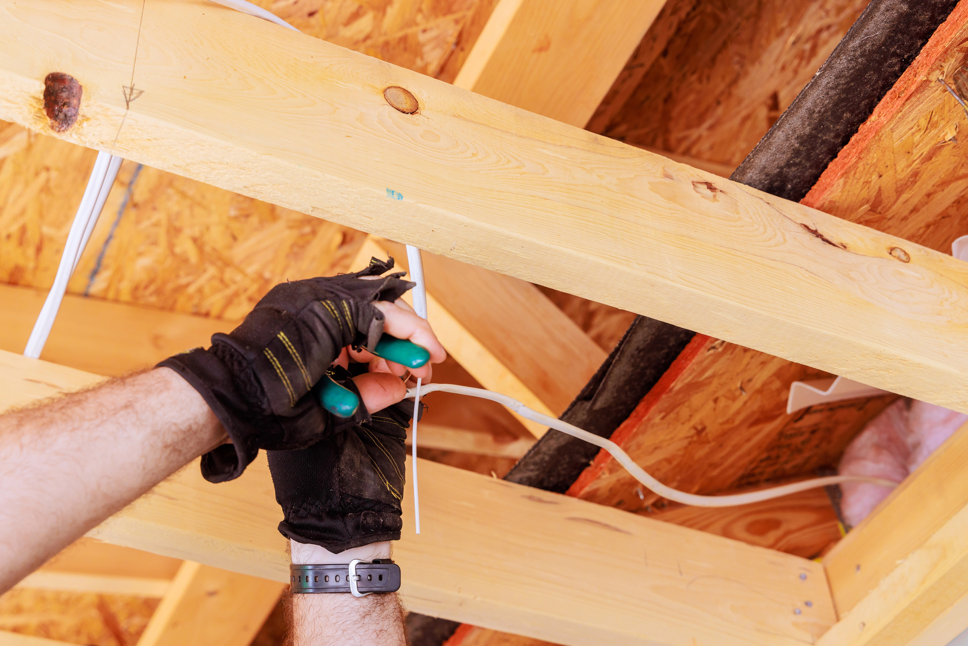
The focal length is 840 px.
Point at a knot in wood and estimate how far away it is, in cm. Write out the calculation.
Position in the image: (61, 99)
Opposite edges: (61, 71), (62, 131)
Apparent span = sqrt((62 - 61)^2 + (131 - 71)^2) = 60 px
Real span ≈ 3.1 cm
Distance = focal length * real span / apparent span = 840 * 3.1 / 60 = 43.4 cm
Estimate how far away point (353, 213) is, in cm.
47.9
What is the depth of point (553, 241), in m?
0.492
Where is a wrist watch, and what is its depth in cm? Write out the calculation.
Position in the image: (346, 577)
Opposite edges: (289, 579), (399, 575)
Apparent span = sqrt((399 - 289)^2 + (579 - 575)^2) = 110 px
Real span ≈ 7.8 cm
Distance = focal length * real span / apparent span = 840 * 7.8 / 110 = 59.6 cm
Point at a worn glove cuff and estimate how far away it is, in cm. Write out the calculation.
Position in the image: (225, 410)
Opposite edges: (196, 347), (247, 465)
Apparent span = sqrt((247 - 196)^2 + (465 - 347)^2) = 129 px
Real span ≈ 7.2 cm
Distance = focal length * real span / apparent span = 840 * 7.2 / 129 = 46.9 cm
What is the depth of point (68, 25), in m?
0.451
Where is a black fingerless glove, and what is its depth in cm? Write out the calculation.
Position in the image: (283, 363)
Opposite edges: (202, 473), (390, 258)
Apparent span = sqrt((390 - 202)^2 + (473 - 258)^2) = 286 px
Real span ≈ 16.6 cm
Distance = focal length * real span / apparent span = 840 * 16.6 / 286 = 48.8 cm
